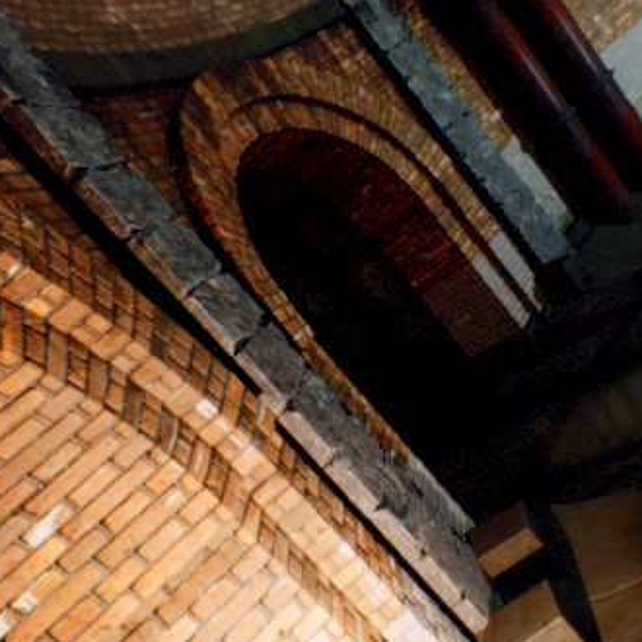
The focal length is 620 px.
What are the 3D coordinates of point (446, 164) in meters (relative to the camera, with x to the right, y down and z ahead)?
(1.56, -1.92, 7.47)

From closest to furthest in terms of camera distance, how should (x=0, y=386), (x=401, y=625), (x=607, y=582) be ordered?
(x=0, y=386), (x=401, y=625), (x=607, y=582)

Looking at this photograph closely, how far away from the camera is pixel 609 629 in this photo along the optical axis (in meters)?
3.57

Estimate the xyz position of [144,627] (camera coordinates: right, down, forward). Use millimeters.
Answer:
(-663, 1175, 2494)

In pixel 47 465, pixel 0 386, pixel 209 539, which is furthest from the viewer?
pixel 209 539

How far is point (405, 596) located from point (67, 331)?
2004mm

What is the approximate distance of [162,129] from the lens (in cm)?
478

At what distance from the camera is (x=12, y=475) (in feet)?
7.24

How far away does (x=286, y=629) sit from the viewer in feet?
8.57

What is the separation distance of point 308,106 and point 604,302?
408cm

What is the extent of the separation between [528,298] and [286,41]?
414 cm

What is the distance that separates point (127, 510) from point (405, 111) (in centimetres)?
637

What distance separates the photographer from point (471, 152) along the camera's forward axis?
7691mm

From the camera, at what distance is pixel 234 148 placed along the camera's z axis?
549cm

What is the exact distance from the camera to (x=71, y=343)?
2358 mm

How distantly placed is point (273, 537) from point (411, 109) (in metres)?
6.21

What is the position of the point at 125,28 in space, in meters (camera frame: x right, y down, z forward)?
(-1.56, -2.38, 5.19)

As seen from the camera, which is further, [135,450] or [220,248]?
[220,248]

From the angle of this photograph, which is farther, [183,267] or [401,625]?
[183,267]

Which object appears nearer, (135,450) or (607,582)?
(135,450)

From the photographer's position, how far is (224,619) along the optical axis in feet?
8.39

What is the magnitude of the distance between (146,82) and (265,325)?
7.48 feet

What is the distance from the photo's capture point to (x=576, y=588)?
395 cm
